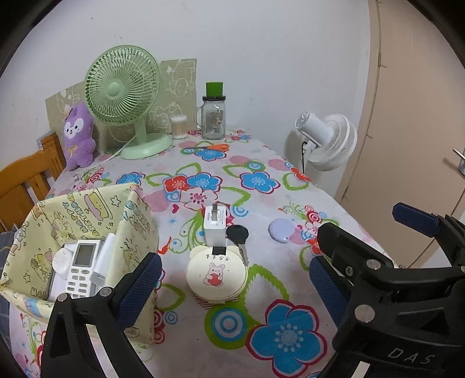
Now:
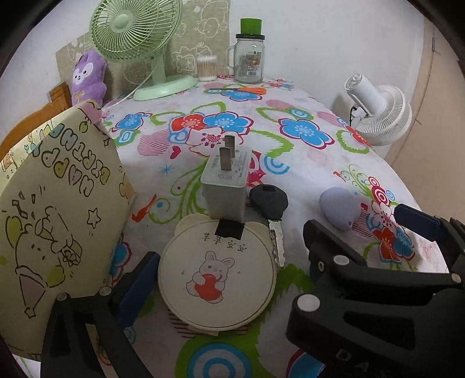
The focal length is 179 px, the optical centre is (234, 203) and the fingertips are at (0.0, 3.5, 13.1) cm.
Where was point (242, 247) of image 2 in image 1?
[227, 258]
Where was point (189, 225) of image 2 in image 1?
[196, 252]
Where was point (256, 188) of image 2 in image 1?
[229, 227]
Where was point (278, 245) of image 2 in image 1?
[245, 255]
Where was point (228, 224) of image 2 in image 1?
[217, 248]
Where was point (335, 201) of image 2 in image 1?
[278, 227]
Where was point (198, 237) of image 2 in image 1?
[203, 257]
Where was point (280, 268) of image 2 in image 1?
[248, 266]
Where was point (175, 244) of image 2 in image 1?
[192, 262]
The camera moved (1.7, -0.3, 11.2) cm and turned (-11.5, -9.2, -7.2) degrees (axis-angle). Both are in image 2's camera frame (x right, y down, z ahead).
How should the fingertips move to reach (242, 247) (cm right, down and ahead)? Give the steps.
In image 1: (227, 258)
Lens distortion: too large to triangulate
Depth ~ 11.2 cm
Right of the camera = (x - centre x) * depth / focal length = (242 - 234) * 11.2 / 179 = 0.5 cm
Down from the camera = (y - centre y) * depth / focal length = (247 - 203) * 11.2 / 179 = 2.8 cm
Offset = (right, down, depth) - fingertips = (0.5, 2.8, 11.2) - (0.0, 3.5, 13.1) = (0.5, -0.7, -1.9) cm
Is that point where the fingertips would close? maybe
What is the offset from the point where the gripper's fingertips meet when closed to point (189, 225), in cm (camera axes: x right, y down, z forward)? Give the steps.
In image 1: (196, 252)
Lens distortion: small
Corrected for the turn = (196, 252) rotated by (11.5, 9.2, 7.2) degrees = (223, 211)
Parallax in x = 223 - 189 = 34 px
Pixels from centre = 223 - 234 = -11 px
Depth = (focal length * move right - pixels from centre * move ahead) / parallax = (179 * 1.7 - (-11) * 11.2) / 34 = (304.3 - (-123.2)) / 34 = 427.5 / 34 = 12.6 cm
Right of the camera = (x - centre x) * depth / focal length = (189 - 234) * 12.6 / 179 = -3.2 cm
Down from the camera = (y - centre y) * depth / focal length = (225 - 203) * 12.6 / 179 = 1.5 cm
Offset = (right, down, depth) - fingertips = (-3.2, 1.5, 12.6) - (0.0, 3.5, 13.1) = (-3.2, -2.0, -0.5) cm
Is that point where the fingertips would close? no
